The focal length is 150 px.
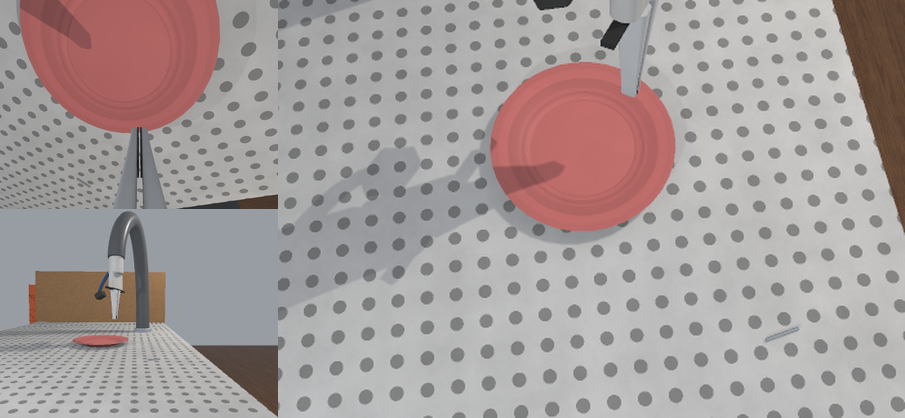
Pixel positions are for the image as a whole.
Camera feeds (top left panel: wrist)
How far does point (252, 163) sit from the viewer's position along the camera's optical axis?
23.5 centimetres

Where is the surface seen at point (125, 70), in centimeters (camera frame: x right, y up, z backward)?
(-1.7, 4.2, -18.1)

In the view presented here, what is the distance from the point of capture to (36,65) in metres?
0.180

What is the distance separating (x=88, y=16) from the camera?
6.14 inches

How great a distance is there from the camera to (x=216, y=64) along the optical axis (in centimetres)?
16.6

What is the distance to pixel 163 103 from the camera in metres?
0.189

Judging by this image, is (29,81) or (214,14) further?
(29,81)

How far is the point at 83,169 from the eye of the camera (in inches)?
12.04

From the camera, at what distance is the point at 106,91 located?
0.200 metres

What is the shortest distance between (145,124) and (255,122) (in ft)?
0.490

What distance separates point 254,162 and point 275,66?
156 millimetres

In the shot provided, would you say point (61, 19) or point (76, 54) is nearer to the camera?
point (61, 19)

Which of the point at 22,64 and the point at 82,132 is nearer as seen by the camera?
the point at 22,64

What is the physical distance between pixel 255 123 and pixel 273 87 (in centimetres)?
5.3

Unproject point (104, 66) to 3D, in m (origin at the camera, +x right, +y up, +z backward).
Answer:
(-0.043, 0.047, -0.182)

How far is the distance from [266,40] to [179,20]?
0.093 m

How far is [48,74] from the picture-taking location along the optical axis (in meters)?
0.186
